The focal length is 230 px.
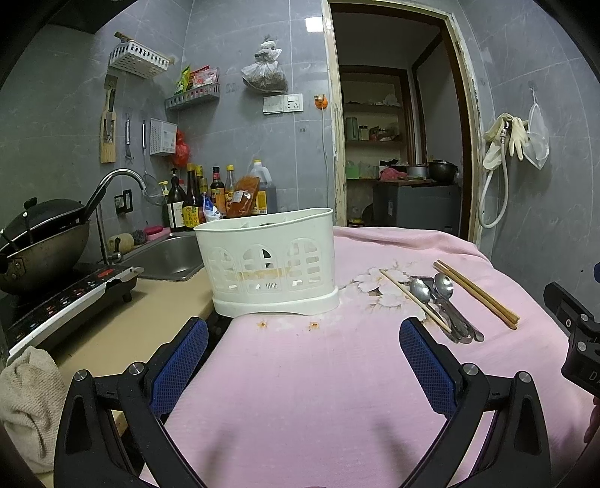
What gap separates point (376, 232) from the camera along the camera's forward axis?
0.550 meters

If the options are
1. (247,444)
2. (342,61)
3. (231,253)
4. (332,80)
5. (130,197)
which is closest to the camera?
(247,444)

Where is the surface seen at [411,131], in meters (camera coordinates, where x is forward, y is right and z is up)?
(1.790, 1.055, 1.154)

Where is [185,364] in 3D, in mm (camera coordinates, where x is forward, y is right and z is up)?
(80, -48, -47)

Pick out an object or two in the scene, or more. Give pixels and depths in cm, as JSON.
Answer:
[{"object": "white plastic caddy", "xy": [267, 264], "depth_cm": 27.7}]

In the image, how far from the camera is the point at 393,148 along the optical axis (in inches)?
78.64

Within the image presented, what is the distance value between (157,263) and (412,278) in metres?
0.774

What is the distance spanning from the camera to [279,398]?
166mm

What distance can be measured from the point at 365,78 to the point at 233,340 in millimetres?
2529

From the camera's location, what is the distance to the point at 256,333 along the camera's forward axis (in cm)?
26.0

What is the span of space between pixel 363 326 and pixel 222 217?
78.8cm

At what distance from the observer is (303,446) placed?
12.0 cm

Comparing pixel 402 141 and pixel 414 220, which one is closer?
pixel 414 220

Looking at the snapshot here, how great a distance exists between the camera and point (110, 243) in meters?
0.539

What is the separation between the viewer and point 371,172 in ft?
6.681

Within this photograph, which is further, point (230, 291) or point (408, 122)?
point (408, 122)

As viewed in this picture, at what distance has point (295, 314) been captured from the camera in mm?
298

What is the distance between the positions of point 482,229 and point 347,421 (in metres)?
1.173
